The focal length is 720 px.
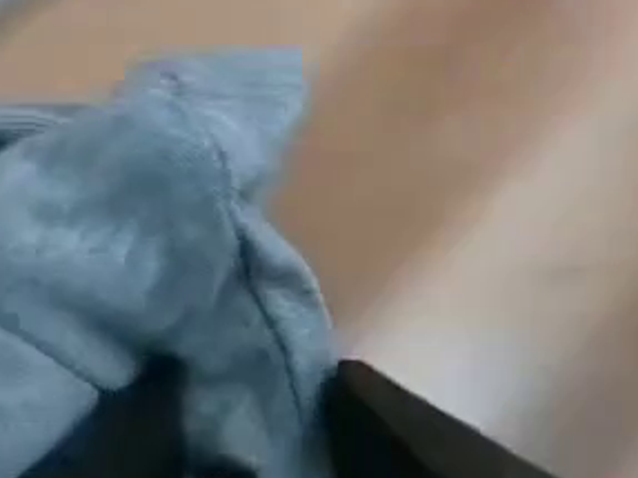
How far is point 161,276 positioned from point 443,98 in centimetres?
6.1

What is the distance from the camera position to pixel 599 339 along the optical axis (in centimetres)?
11.5

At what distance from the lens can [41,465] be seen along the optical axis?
6.6 centimetres

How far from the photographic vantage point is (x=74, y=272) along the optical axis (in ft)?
0.321

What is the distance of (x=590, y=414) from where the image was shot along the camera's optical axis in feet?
0.359

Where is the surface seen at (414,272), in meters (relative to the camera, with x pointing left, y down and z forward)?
(-0.014, 0.005, 0.114)

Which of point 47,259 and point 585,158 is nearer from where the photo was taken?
point 47,259

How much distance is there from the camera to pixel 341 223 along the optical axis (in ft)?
0.381

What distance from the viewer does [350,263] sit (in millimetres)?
114

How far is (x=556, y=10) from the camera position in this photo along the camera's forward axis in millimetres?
146

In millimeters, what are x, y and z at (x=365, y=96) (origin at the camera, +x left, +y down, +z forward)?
(-7, -24, 128)

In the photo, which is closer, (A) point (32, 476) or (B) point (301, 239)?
(A) point (32, 476)

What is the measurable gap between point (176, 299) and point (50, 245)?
20 millimetres

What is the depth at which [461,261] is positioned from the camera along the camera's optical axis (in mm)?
117

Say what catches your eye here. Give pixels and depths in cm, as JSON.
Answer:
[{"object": "grey garment", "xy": [250, 347], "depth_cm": 10.0}]

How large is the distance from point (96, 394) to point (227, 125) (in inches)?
1.73

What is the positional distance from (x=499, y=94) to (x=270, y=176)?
47 mm
